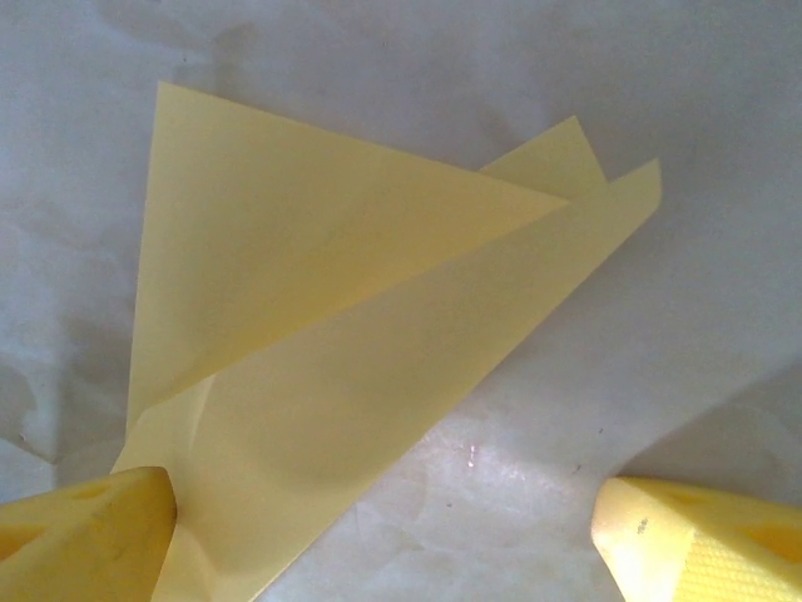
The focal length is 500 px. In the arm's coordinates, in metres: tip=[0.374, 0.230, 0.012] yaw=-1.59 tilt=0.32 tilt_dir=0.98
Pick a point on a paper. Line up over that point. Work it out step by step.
Paper: pixel (335, 282)
Going straight down, the gripper lands at: (411, 477)
Gap right in the picture ≈ -0.013 m
Gap up in the picture ≈ 0.040 m
Picture right, in the arm's axes = (cos(yaw), sin(yaw)) = (cos(-1.59), sin(-1.59)) = (-0.019, -1.000)
Picture up, in the arm's axes = (-sin(yaw), cos(yaw)) = (1.000, -0.019)
Move = gap right * picture right + gap up * picture up = -0.013 * (-0.019, -1.000) + 0.040 * (1.000, -0.019) = (0.040, 0.012) m
New position = tip + move = (0.374, 0.230) + (0.040, 0.012) = (0.414, 0.242) m
Distance to move = sqrt(0.040^2 + 0.012^2) = 0.042 m
Lined up to begin with (within 0.02 m)? 0.042 >= 0.02, so no
